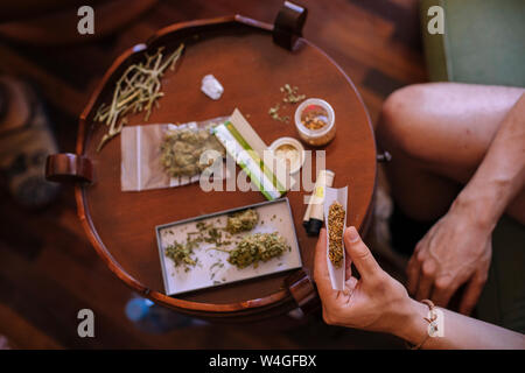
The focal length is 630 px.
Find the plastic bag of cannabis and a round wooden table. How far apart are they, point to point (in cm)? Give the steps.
Plastic bag of cannabis: at (168, 154), depth ~ 75.4 cm
Round wooden table: at (186, 104), depth ~ 77.5 cm
Gap across the image ~ 6.6 cm
Depth gap = 77.5 - 75.4 = 2.1 cm
Straight-line distance = sqrt(gap across the image**2 + depth gap**2) = sqrt(6.6**2 + 2.1**2) = 6.9 cm
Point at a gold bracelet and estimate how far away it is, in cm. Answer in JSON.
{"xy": [429, 322], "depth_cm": 65.3}
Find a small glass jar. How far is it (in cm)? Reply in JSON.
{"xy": [315, 121], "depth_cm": 73.0}
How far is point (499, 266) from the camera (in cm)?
72.9
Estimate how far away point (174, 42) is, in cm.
79.8
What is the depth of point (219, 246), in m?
0.725
